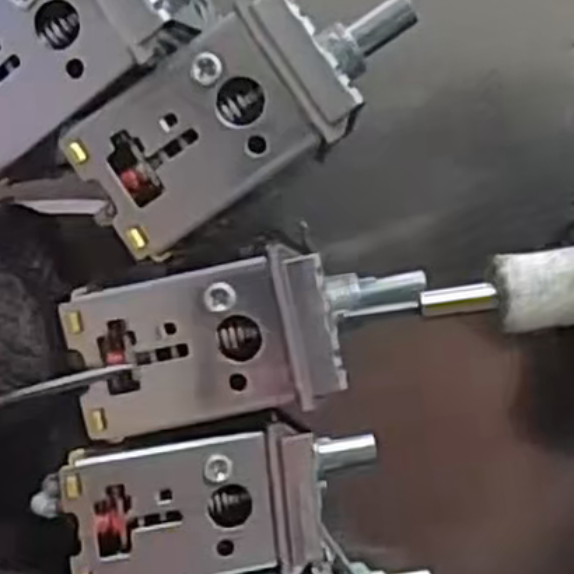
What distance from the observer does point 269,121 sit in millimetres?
134

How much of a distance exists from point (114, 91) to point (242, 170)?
0.021 metres

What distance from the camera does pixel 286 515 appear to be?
0.480ft

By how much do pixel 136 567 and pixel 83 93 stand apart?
0.228ft

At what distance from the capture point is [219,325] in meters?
0.138

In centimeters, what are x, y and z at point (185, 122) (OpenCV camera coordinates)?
(-1.4, -2.3, 13.5)

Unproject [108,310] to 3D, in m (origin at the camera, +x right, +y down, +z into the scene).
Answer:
(-0.026, 0.003, 0.137)

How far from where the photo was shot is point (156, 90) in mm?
134

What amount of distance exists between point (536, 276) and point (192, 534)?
62 millimetres

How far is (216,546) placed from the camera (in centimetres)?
14.5

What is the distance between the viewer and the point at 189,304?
0.137 m

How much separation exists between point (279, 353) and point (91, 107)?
0.143ft

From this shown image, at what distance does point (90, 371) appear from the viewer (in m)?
0.137

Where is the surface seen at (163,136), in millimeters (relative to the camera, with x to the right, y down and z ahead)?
(-17, -21, 135)

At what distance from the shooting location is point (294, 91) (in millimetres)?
133

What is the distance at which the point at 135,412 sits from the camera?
14.0 centimetres

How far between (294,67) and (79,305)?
4.5 cm
